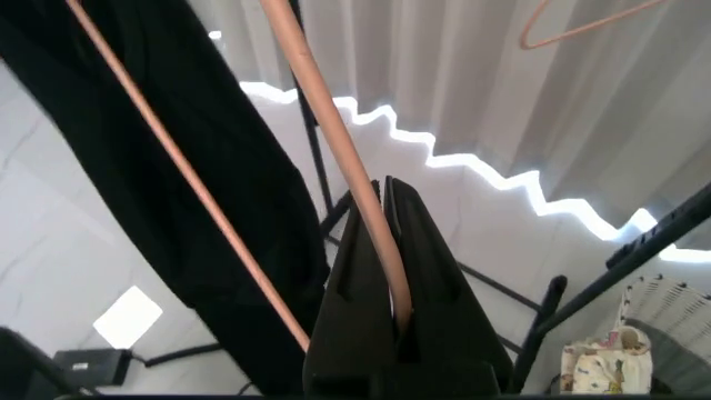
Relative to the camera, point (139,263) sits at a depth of 120 cm.
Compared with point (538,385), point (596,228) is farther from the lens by 23 cm.
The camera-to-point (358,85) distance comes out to 140 cm.
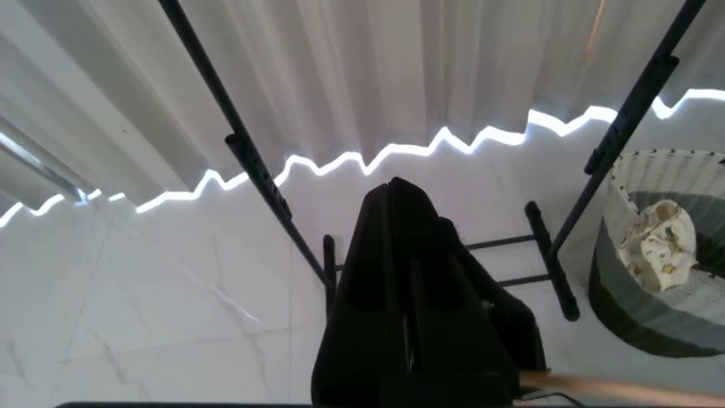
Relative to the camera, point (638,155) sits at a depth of 83 cm.
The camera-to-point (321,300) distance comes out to 121 cm.
